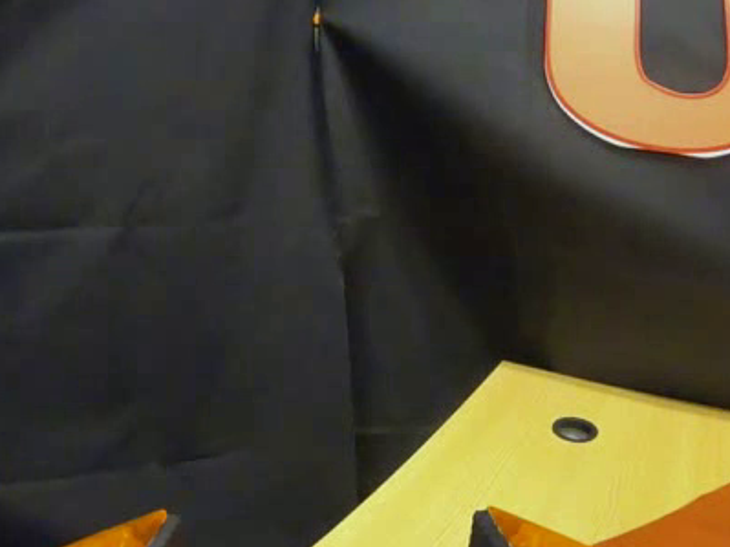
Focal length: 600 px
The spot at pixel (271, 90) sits 64.2 cm from the camera.
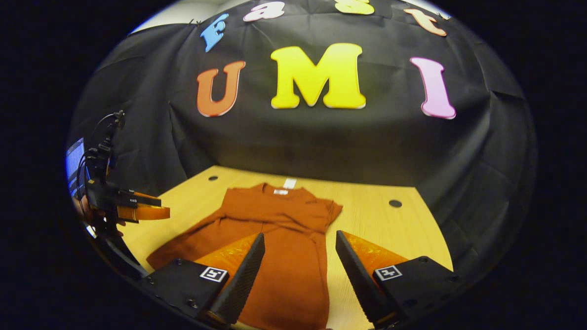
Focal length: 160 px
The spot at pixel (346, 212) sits 48.9 cm from the camera.
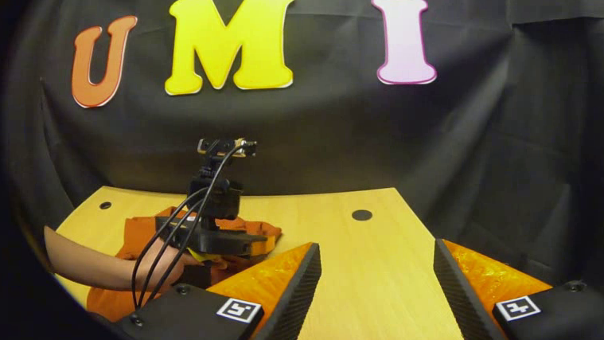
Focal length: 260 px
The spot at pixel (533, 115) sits 48.8 cm from the camera.
